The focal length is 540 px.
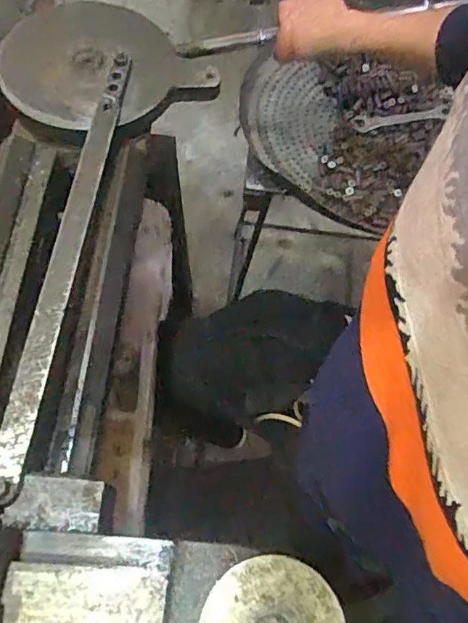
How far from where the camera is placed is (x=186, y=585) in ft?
1.341

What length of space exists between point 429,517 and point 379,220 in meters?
0.478

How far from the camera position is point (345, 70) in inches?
32.33

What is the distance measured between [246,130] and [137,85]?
0.730ft

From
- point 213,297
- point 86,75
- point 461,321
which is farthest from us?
point 213,297

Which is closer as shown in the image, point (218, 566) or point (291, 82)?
point (218, 566)

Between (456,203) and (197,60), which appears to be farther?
(197,60)

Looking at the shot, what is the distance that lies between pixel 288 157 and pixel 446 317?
55.1 centimetres

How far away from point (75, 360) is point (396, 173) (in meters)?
0.500

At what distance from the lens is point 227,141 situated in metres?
1.457

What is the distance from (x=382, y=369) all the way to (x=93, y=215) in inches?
12.36

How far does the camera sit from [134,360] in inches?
24.70

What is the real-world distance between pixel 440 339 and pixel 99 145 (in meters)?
0.410

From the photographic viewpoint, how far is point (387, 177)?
0.741 metres

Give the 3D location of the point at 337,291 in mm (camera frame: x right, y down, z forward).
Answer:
(276, -53, 1452)

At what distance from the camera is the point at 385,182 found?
738mm

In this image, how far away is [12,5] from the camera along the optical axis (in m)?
0.683

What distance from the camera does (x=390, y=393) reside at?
0.359 meters

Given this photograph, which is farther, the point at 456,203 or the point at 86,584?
the point at 86,584

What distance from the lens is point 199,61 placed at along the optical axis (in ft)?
2.044

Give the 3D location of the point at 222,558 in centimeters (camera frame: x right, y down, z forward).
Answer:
(-0.9, 18.7, 41.8)

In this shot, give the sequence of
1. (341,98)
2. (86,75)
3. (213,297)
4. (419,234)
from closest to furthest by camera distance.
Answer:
(419,234) < (86,75) < (341,98) < (213,297)

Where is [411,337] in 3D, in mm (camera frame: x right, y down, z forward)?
(100, 15, 305)
